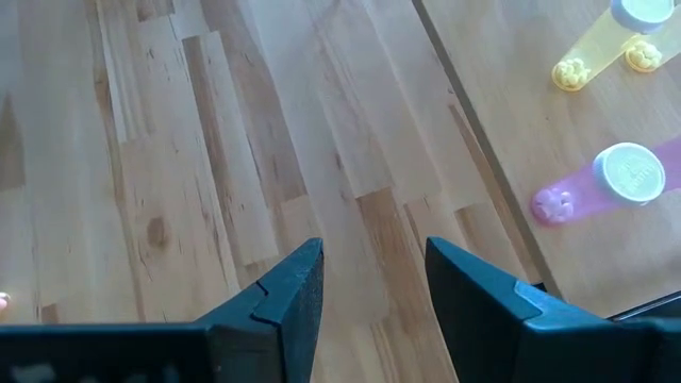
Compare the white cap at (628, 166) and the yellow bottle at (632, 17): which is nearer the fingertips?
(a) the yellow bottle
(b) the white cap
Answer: b
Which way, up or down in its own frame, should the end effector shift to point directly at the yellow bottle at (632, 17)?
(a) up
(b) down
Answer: a
